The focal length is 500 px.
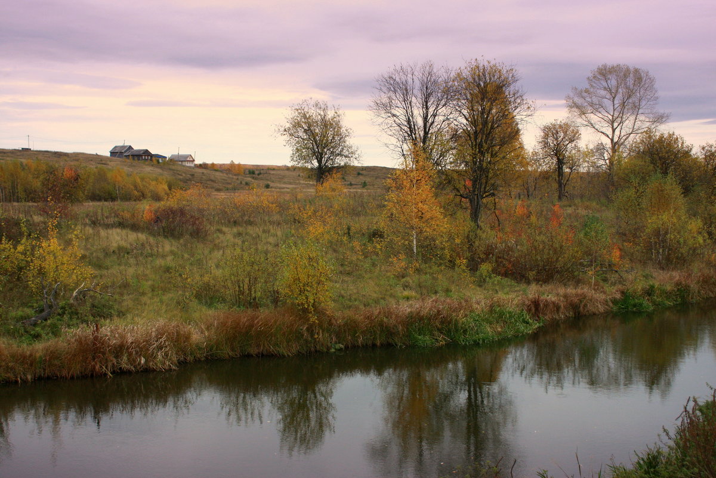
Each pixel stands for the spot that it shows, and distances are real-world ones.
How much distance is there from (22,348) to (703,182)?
41.6 metres

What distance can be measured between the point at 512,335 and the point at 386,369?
593 centimetres

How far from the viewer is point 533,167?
47812mm

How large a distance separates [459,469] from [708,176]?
122ft

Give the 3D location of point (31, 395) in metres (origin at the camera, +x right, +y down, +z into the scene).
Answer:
(-8.05, 3.86, 12.30)

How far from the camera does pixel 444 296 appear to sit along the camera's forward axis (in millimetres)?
20750

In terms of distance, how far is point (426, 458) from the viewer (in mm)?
9656

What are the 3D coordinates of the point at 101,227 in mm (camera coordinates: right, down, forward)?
(-12321, -572, 23906)

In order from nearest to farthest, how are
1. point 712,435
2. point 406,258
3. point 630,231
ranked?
point 712,435 → point 406,258 → point 630,231

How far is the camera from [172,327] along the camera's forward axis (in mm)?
14680

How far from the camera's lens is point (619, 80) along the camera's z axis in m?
46.6

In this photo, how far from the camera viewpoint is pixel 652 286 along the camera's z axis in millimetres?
23469

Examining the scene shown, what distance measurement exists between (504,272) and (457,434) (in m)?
14.6

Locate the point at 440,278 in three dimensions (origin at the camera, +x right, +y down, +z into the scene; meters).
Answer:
(3.75, 1.81, 22.59)

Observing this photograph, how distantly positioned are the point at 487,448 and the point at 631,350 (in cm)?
952

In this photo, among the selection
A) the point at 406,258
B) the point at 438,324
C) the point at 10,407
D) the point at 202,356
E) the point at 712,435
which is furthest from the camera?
the point at 406,258

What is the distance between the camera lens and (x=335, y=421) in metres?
11.8

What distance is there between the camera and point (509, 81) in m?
27.4

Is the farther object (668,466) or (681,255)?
(681,255)

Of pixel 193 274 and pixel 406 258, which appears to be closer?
pixel 193 274

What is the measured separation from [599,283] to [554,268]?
224cm

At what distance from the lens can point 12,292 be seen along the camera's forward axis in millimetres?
16062

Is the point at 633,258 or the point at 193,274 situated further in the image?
the point at 633,258
